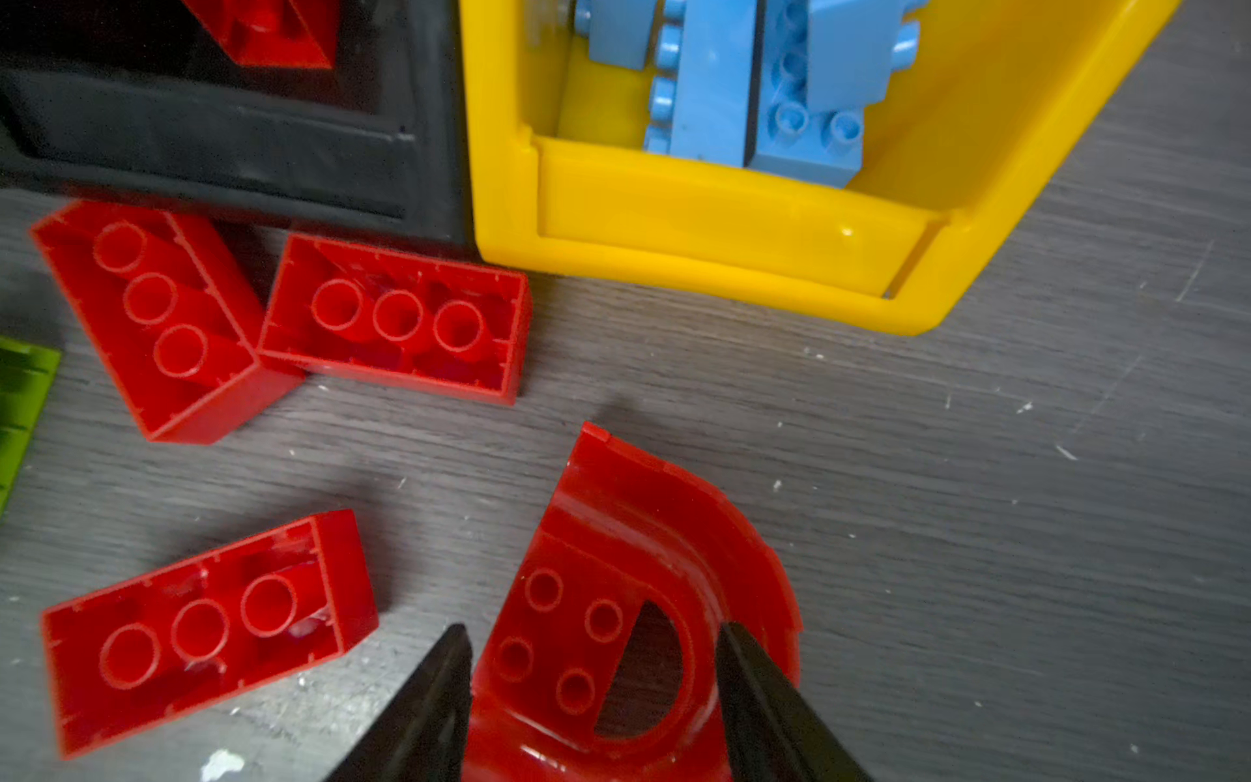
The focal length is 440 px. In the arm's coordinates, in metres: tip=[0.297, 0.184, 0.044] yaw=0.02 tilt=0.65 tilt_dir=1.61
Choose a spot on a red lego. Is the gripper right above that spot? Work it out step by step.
Red lego: at (258, 609)
Going straight down, the gripper lands at: (594, 628)
Error right in the image ≈ -0.083 m
Error up in the image ≈ 0.003 m
Image right, in the arm's axes = (cos(yaw), sin(yaw)) = (cos(0.02), sin(0.02)) = (1.000, 0.020)
Image up, in the arm's axes = (-sin(yaw), cos(yaw)) = (-0.020, 1.000)
Move = error right × image right + error up × image up = -0.083 × (1.000, 0.020) + 0.003 × (-0.020, 1.000) = (-0.083, 0.001) m
New position = tip + move = (0.297, 0.184) + (-0.083, 0.001) = (0.214, 0.185) m
Length of the move = √((-0.083)² + 0.001²) = 0.083 m
Lined up (within 0.02 m)? 0.083 ≥ 0.02, so no
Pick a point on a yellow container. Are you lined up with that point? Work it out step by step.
Yellow container: at (875, 253)
Going straight down, the gripper lands at: (594, 628)
Error right in the image ≈ 0.066 m
Error up in the image ≈ 0.082 m
Image right, in the arm's axes = (cos(yaw), sin(yaw)) = (cos(0.02), sin(0.02)) = (1.000, 0.020)
Image up, in the arm's axes = (-sin(yaw), cos(yaw)) = (-0.020, 1.000)
Move = error right × image right + error up × image up = 0.066 × (1.000, 0.020) + 0.082 × (-0.020, 1.000) = (0.064, 0.083) m
New position = tip + move = (0.297, 0.184) + (0.064, 0.083) = (0.361, 0.267) m
Length of the move = √(0.064² + 0.083²) = 0.105 m
Lined up (within 0.02 m)? 0.105 ≥ 0.02, so no
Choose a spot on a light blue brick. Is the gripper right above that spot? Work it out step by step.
Light blue brick: at (701, 96)
Going straight down, the gripper lands at: (594, 628)
Error right in the image ≈ 0.027 m
Error up in the image ≈ 0.123 m
Image right, in the arm's axes = (cos(yaw), sin(yaw)) = (cos(0.02), sin(0.02)) = (1.000, 0.020)
Image up, in the arm's axes = (-sin(yaw), cos(yaw)) = (-0.020, 1.000)
Move = error right × image right + error up × image up = 0.027 × (1.000, 0.020) + 0.123 × (-0.020, 1.000) = (0.025, 0.124) m
New position = tip + move = (0.297, 0.184) + (0.025, 0.124) = (0.322, 0.308) m
Length of the move = √(0.025² + 0.124²) = 0.126 m
Lined up (within 0.02 m)? 0.126 ≥ 0.02, so no
